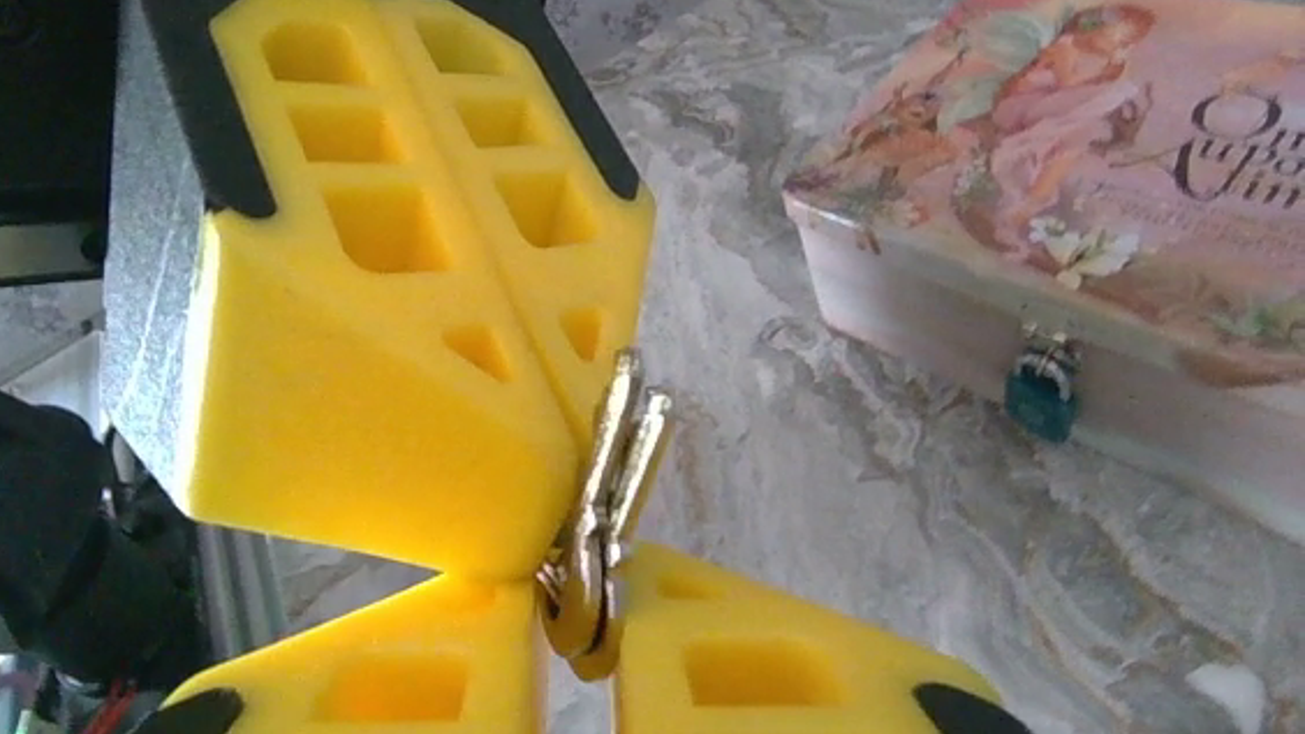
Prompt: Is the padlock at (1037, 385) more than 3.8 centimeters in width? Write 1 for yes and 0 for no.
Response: 0

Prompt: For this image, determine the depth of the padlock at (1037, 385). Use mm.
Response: roughly 330 millimeters

